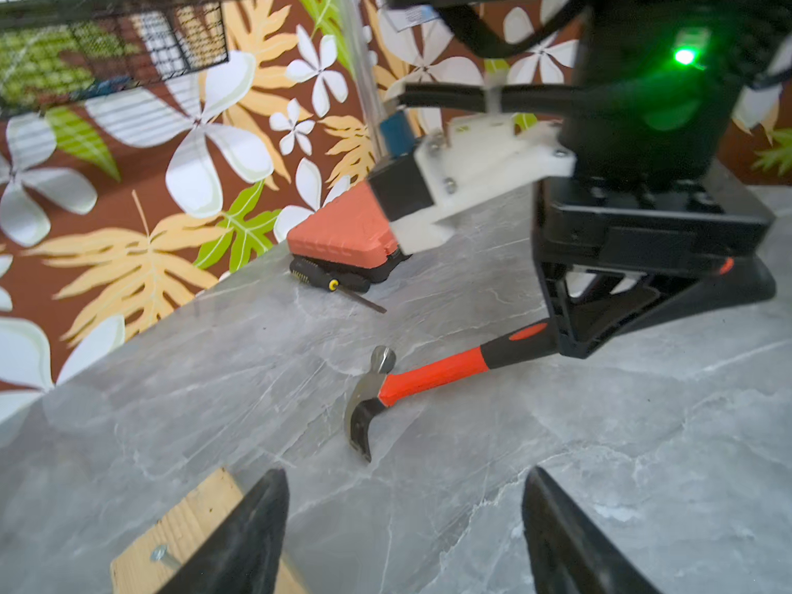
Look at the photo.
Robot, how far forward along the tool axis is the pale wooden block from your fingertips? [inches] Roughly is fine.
3 inches

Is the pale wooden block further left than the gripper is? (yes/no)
yes

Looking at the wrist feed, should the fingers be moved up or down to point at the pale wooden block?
down

